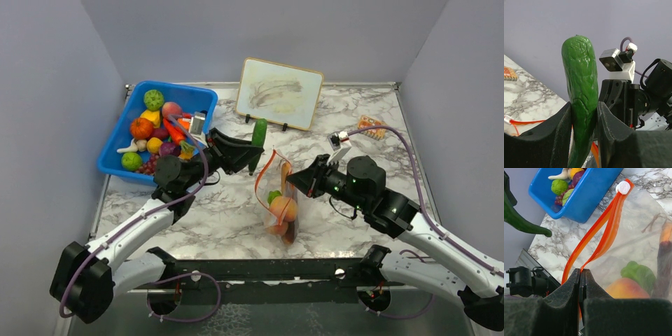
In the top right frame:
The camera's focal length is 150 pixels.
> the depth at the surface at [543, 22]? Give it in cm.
75.4 cm, roughly.
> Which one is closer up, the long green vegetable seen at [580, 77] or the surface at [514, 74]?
The nearer one is the long green vegetable seen at [580, 77].
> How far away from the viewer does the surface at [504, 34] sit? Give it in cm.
About 81.0 cm.
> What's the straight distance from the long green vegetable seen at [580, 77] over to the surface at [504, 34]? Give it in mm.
Close to 855 mm.
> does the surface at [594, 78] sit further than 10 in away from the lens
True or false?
false
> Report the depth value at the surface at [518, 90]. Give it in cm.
It's about 64.9 cm away.
